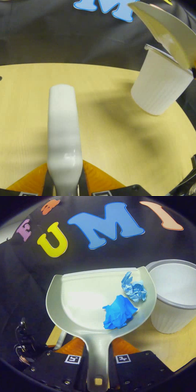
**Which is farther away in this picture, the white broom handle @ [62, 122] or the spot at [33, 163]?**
The spot at [33, 163].

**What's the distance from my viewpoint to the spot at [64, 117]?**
114 mm.

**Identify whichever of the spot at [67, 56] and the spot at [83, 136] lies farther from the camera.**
The spot at [67, 56].

